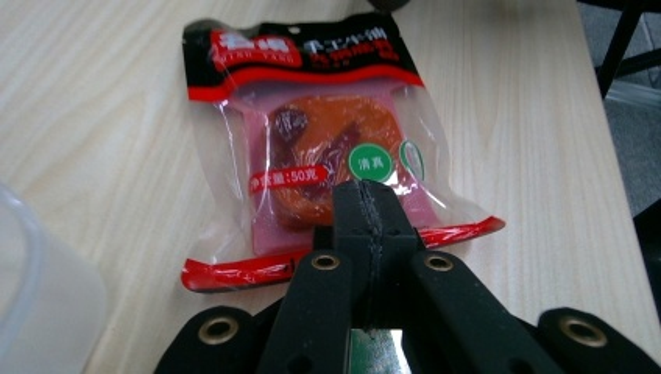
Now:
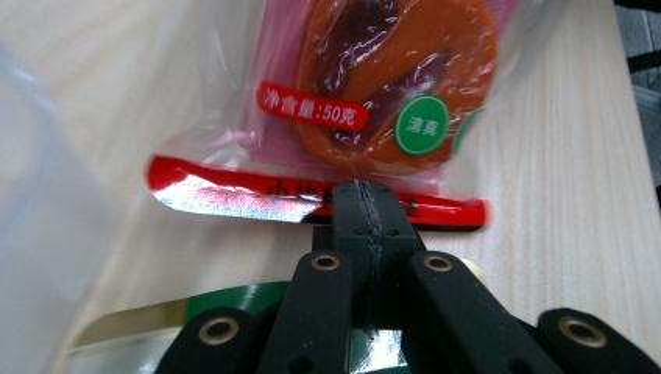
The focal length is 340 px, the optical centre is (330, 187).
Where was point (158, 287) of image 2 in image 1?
[149, 360]
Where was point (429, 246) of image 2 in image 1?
hidden
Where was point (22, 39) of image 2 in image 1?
[21, 125]
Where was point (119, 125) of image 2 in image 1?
[110, 202]
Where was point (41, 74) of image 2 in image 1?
[38, 157]
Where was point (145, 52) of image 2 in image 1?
[132, 126]
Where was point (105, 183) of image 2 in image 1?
[98, 260]
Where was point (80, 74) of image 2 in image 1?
[73, 154]
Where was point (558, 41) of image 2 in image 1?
[528, 77]
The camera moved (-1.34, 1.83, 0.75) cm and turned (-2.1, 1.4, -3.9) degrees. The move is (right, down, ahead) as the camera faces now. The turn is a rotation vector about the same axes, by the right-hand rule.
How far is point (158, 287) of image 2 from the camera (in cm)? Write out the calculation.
Same point in image 1: (149, 360)
Lens distortion: small
Corrected for the turn = (149, 360) rotated by (2.1, -1.4, 3.9) degrees = (130, 334)
Disparity in y = 334 - 287 = 47 px
Pixels from centre = 334 - 187 = 147 px
Depth = (focal length * move down - pixels from centre * move ahead) / disparity = (340 * 1.83 - 147 * 0.75) / 47 = (622.2 - 110.25) / 47 = 511.95 / 47 = 10.9 cm
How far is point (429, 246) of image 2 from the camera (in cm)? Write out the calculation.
Same point in image 1: hidden, so can't triangulate
Depth by eye: about 11.7 cm
